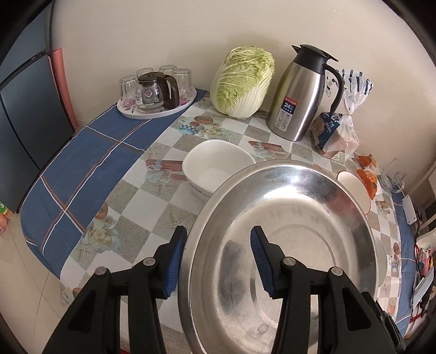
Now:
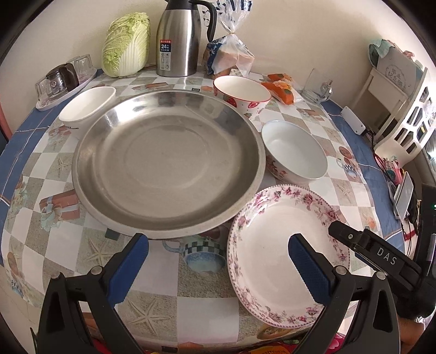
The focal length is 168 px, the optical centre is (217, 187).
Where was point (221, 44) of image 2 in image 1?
[338, 124]
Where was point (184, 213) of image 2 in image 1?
hidden
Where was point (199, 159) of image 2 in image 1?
hidden
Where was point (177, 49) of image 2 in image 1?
[297, 112]
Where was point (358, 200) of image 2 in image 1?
[391, 292]
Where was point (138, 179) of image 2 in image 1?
hidden
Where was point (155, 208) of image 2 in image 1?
hidden
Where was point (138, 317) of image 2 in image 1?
out of view
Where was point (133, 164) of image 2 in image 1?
hidden
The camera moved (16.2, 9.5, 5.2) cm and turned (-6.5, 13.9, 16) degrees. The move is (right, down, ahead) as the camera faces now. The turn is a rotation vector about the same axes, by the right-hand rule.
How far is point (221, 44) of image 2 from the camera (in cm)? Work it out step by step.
Match in image 1: (338, 124)
Lens distortion: too large to triangulate
Depth by eye ≈ 31.4 cm
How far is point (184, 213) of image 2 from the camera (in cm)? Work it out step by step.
Match in image 1: hidden, so can't triangulate
Depth by eye ≈ 17.1 cm
